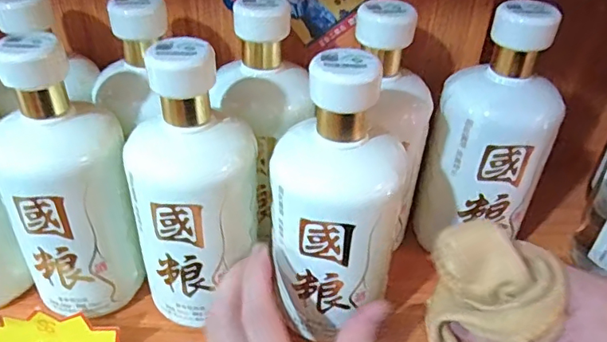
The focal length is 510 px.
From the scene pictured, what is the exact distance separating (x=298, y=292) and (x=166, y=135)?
13.0 centimetres

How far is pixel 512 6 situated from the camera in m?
0.339

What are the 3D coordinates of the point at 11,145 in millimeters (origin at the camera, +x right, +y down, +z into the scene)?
(-172, -15, 292)

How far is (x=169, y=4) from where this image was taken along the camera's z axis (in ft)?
1.251

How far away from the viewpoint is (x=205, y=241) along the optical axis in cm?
30.7

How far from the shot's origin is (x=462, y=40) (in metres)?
0.393

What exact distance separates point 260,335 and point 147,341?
0.116m

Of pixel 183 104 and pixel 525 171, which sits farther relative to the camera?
pixel 525 171

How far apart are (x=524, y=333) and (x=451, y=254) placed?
0.055 metres

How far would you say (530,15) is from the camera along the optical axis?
33.2cm

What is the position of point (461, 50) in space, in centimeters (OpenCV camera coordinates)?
(11.8, -9.0, 39.8)

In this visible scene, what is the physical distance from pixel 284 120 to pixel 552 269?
0.181 metres

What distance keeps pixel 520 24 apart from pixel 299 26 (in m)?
0.149

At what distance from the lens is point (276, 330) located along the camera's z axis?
28.4 centimetres

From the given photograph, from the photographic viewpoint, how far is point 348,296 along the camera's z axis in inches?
12.63

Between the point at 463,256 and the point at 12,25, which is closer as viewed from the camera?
the point at 463,256

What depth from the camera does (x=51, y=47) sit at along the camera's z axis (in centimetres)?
28.0

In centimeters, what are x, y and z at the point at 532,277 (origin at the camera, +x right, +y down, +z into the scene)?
(12.5, 5.9, 28.9)

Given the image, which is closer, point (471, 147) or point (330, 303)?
point (330, 303)

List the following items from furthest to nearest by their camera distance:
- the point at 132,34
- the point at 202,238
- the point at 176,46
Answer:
the point at 132,34
the point at 202,238
the point at 176,46

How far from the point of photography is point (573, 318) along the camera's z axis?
0.294 meters

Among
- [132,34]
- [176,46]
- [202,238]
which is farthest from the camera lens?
[132,34]

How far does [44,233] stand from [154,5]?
163mm
